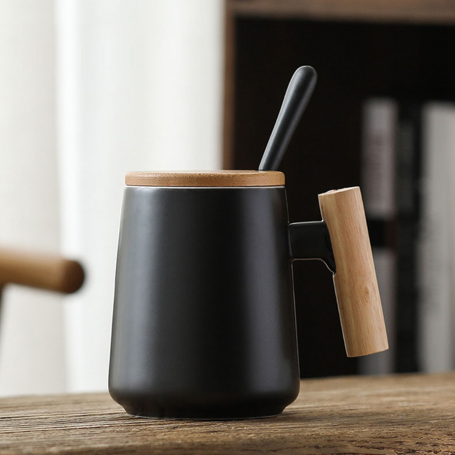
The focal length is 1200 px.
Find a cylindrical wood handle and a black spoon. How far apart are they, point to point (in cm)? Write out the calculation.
Cylindrical wood handle: pixel (354, 272), depth: about 58.1 cm
Black spoon: pixel (289, 116), depth: about 58.6 cm
Difference in the image plane: about 8.2 cm
Depth difference = 58.6 - 58.1 = 0.5 cm
Distance = sqrt(difference in the image plane^2 + depth difference^2) = sqrt(8.2^2 + 0.5^2) = 8.2 cm
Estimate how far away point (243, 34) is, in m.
1.080
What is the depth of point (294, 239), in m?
0.588
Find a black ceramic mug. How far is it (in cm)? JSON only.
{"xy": [225, 294], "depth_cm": 56.2}
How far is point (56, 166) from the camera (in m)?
1.106
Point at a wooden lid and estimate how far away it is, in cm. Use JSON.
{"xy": [205, 178], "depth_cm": 56.3}
